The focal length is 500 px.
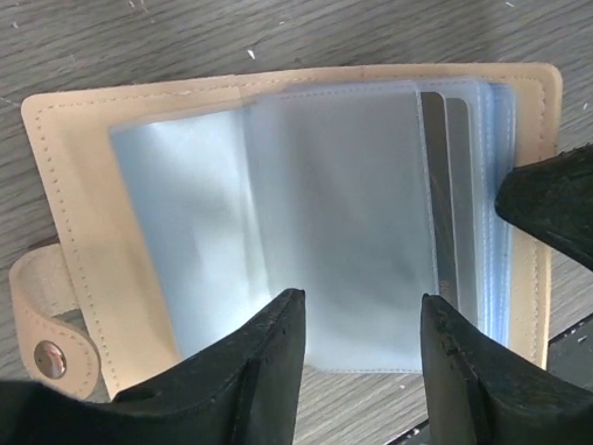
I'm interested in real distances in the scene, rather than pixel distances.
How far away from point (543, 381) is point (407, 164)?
7.7 cm

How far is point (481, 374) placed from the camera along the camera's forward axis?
0.080 m

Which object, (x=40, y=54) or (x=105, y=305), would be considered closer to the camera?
(x=40, y=54)

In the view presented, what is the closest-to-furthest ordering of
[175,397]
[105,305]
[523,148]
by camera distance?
[175,397]
[523,148]
[105,305]

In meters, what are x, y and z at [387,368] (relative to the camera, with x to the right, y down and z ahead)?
(0.032, 0.052, 0.174)

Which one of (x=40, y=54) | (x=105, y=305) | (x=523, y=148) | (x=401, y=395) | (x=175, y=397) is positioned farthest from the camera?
(x=401, y=395)

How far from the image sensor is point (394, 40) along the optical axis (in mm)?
172

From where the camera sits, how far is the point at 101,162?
15.5 cm

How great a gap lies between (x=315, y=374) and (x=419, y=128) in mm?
111

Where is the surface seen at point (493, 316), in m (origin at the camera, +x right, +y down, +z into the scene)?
(0.059, 0.028, 0.143)

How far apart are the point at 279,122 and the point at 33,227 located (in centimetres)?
7.7

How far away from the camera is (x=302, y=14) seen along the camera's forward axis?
16.2 cm

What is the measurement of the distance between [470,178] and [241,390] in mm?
84

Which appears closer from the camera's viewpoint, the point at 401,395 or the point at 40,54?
the point at 40,54

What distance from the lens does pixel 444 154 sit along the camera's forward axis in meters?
0.132

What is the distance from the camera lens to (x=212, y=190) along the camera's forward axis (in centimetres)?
15.7

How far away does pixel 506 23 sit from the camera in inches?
7.20

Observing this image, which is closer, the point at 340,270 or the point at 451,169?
the point at 451,169

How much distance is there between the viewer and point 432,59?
17.8cm

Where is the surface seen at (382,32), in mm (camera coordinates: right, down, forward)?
(30, -64, 170)

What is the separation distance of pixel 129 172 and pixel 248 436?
9.4 centimetres

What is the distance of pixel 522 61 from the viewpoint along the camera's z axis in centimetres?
18.9
